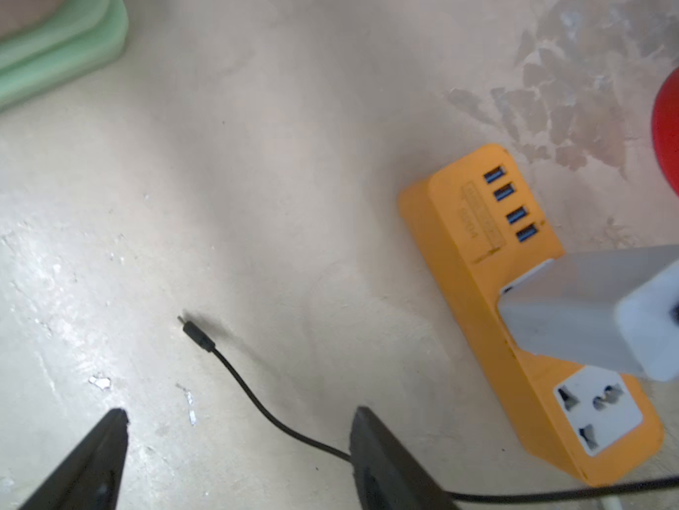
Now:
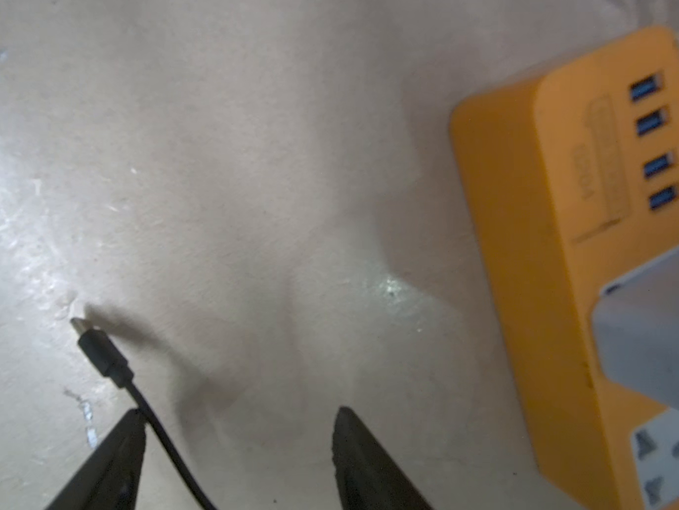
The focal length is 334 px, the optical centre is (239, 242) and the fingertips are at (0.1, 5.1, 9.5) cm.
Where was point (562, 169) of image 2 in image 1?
[453, 222]
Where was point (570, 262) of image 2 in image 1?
[474, 275]
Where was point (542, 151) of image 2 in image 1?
[439, 214]
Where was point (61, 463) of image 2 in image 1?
[174, 435]
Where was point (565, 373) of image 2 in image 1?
[500, 352]
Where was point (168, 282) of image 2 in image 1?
[235, 311]
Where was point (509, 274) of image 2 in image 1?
[451, 291]
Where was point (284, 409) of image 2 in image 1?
[318, 396]
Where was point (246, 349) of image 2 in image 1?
[287, 353]
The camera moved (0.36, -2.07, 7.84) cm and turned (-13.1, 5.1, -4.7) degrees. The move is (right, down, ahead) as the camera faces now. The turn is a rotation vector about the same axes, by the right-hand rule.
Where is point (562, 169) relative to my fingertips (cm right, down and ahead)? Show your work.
In image 1: (453, 222)
Lens distortion: small
Corrected for the turn = (453, 222) rotated by (13.1, -5.1, 4.7) degrees = (423, 163)
Disparity in x = 423 - 562 = -139 px
Pixels from centre = 423 - 239 = 184 px
Depth = (focal length * move right - pixels from centre * move ahead) / disparity = (334 * 0.36 - 184 * 7.84) / (-139) = (120.24 - 1442.56) / (-139) = -1322.32 / (-139) = 9.5 cm
Right of the camera: about 9.2 cm
Down from the camera: about -1.9 cm
From the fingertips = (right, down, depth) - fingertips = (9.2, -1.9, 9.5) - (0.1, 5.1, 9.5) = (9.1, -7.0, 0.0) cm
Between the fingers? no
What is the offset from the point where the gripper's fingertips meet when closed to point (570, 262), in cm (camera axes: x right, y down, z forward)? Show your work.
In image 1: (474, 275)
Lens distortion: small
Corrected for the turn = (474, 275) rotated by (13.1, -5.1, 4.7) degrees = (431, 216)
Disparity in x = 431 - 570 = -139 px
Pixels from centre = 431 - 239 = 192 px
Depth = (focal length * move right - pixels from centre * move ahead) / disparity = (334 * 0.36 - 192 * 7.84) / (-139) = (120.24 - 1505.28) / (-139) = -1385.04 / (-139) = 10.0 cm
Right of the camera = (x - centre x) * depth / focal length = (570 - 239) * 10.0 / 334 = 9.9 cm
Down from the camera = (y - centre y) * depth / focal length = (262 - 242) * 10.0 / 334 = 0.6 cm
From the fingertips = (right, down, depth) - fingertips = (9.9, 0.6, 10.0) - (0.1, 5.1, 9.5) = (9.8, -4.5, 0.5) cm
Between the fingers? no
